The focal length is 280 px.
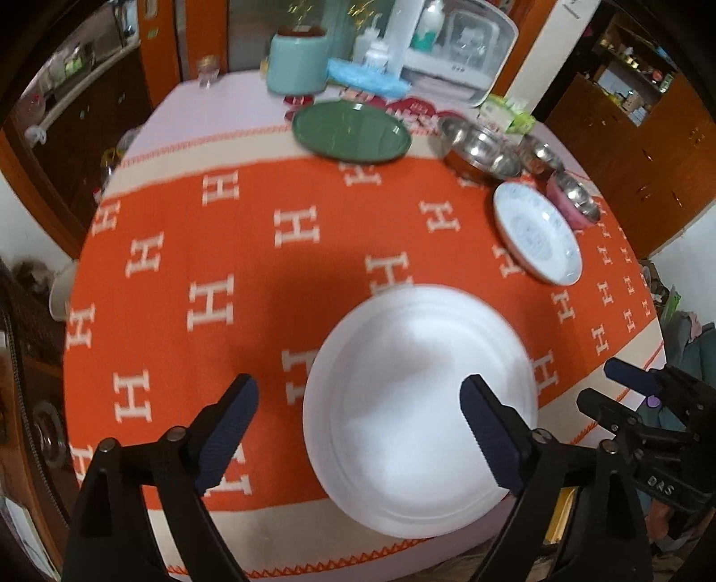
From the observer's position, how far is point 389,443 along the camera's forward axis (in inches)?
8.14

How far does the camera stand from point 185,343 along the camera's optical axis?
0.687 ft

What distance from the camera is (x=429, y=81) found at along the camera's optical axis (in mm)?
439

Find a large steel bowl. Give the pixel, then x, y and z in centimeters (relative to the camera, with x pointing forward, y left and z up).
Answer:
[481,148], at (38.2, -21.5, 26.6)

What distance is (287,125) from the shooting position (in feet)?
1.143

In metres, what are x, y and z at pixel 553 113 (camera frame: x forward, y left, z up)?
(1.429, -1.657, 1.592)

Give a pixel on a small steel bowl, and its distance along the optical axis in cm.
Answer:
(543,154), 41.8 cm

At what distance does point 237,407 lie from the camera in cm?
8.9

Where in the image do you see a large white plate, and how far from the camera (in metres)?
[420, 408], 0.222 metres

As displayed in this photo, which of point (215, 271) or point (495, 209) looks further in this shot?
point (495, 209)

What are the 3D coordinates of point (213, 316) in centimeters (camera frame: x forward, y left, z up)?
(22.4, 12.9, -1.2)

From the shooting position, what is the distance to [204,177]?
0.926ft

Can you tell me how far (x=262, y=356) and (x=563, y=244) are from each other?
45.5 cm

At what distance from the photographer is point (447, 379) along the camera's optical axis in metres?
0.236

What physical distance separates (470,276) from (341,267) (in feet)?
0.486

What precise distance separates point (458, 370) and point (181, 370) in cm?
25.2

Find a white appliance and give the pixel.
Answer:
[461,53]

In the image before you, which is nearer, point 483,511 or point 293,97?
point 483,511

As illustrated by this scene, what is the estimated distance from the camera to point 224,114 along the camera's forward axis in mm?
345

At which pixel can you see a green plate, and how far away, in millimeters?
(351, 131), 360 millimeters

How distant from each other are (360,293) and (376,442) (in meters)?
0.136

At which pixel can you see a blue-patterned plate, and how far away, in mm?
(537, 233), 349 mm

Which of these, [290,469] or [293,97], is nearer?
[290,469]
